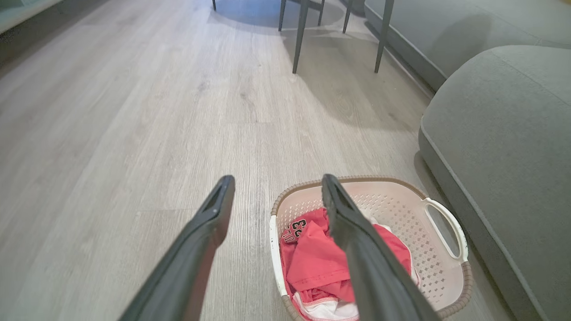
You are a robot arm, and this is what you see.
* **more distant: point (169, 15) or the floor at (112, 112):** point (169, 15)
* **far object point (234, 13) vs point (296, 111):** point (234, 13)
* **point (366, 245) observed depth (inches):** 2.7
* **which nearer point (337, 16) or point (365, 227):** point (365, 227)
* **point (51, 157) distance from viewpoint (inches):** 23.4
* **Euclidean the floor at (112, 112)–point (169, 15) (inches):** 37.4
* **distance between point (51, 157) and point (366, 245) (inches):** 34.4
